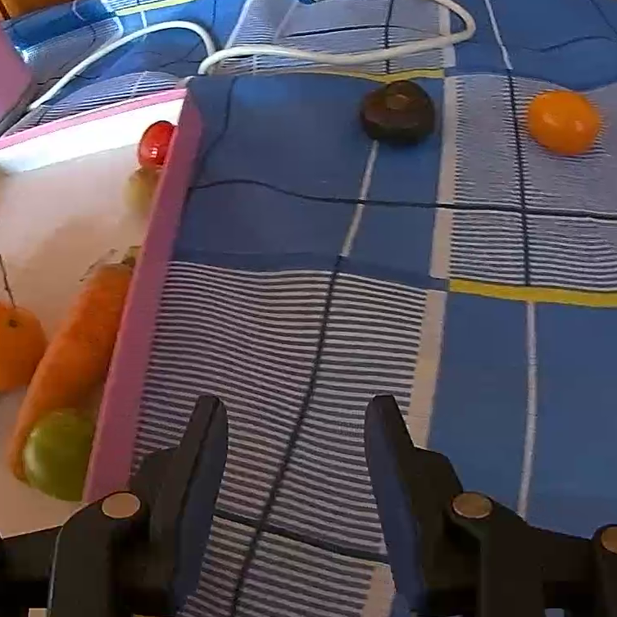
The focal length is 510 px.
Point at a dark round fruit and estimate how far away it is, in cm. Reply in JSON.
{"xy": [398, 111], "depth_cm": 24.4}
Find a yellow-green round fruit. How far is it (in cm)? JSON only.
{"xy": [57, 447], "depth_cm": 14.8}
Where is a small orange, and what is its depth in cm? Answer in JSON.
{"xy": [562, 118], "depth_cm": 21.3}
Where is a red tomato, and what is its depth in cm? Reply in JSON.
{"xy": [152, 147], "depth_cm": 25.7}
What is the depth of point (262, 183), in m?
0.25
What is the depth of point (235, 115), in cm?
29.1
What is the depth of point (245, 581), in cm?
13.6
